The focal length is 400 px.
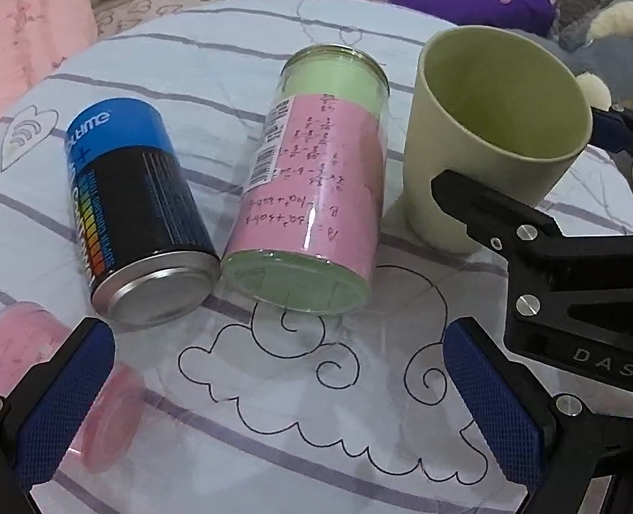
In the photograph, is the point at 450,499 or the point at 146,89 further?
the point at 146,89

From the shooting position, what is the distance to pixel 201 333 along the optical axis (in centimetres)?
19.1

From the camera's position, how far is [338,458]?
165mm

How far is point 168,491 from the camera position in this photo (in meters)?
0.154

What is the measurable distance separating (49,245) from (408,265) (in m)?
0.214

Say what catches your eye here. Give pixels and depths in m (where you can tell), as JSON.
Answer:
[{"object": "small pink cup", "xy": [18, 345], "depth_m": 0.130}, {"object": "pink-labelled glass jar", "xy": [318, 183]}]

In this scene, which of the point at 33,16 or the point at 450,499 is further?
the point at 33,16

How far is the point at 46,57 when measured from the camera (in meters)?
0.650

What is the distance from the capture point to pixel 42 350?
133mm

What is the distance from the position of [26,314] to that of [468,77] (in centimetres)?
23.5

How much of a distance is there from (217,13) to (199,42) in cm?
5.1

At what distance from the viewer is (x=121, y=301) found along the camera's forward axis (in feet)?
0.499

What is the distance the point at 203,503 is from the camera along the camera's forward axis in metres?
0.152

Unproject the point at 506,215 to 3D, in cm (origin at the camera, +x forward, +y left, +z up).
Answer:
(12.2, -6.4, 1.2)

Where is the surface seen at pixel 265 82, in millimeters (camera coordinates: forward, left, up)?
(269, 36, 127)

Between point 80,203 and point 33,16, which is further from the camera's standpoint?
point 33,16

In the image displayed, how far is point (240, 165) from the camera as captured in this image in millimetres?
235

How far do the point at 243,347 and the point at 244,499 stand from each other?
0.075m
